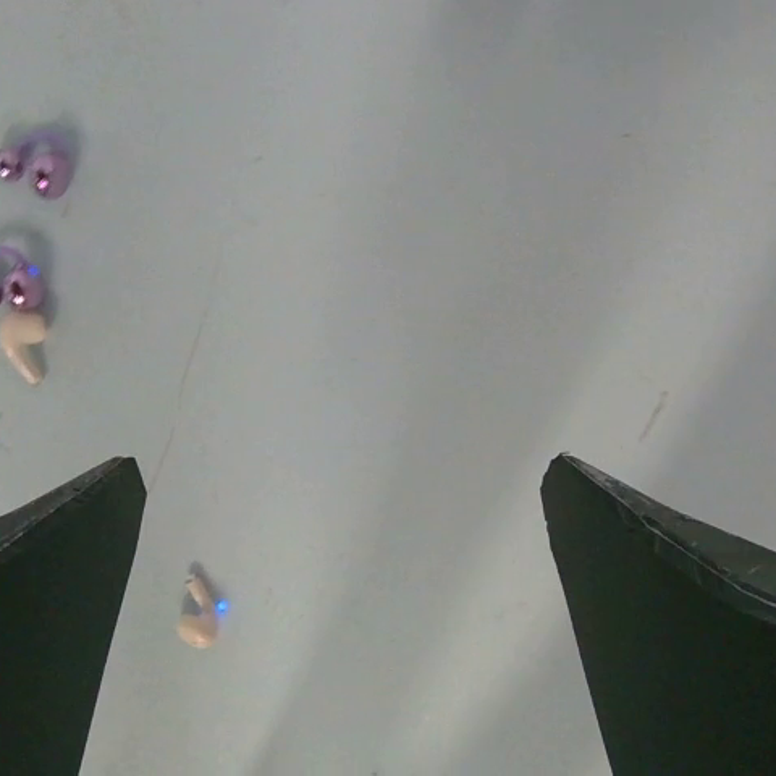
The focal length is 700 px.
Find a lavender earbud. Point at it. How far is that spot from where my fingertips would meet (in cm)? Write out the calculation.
Where the fingertips would meet: pixel (341, 471), depth ~ 14.9 cm
Lavender earbud: pixel (39, 154), depth ~ 27.0 cm
Ahead = object depth - fingertip depth = 27.0 - 14.9 = 12.1 cm
Right of the fingertips ~ -11.8 cm
Down from the fingertips ~ -11.0 cm
Distance = sqrt(ahead**2 + right**2 + down**2) = sqrt(12.1**2 + (-11.8)**2 + (-11.0)**2) = 20.2 cm
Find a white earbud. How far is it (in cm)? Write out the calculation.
Position in the image: (21, 324)
Edges: (19, 373), (24, 312)
Span in pixels = sqrt((24 - 19)**2 + (373 - 312)**2) = 61 px
Physical span ~ 2.5 cm
Distance = focal length * physical span / span in pixels = 700 * 2.5 / 61 = 28.7 cm
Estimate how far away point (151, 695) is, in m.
0.318
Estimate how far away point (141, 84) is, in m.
0.278
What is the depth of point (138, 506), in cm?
14.8
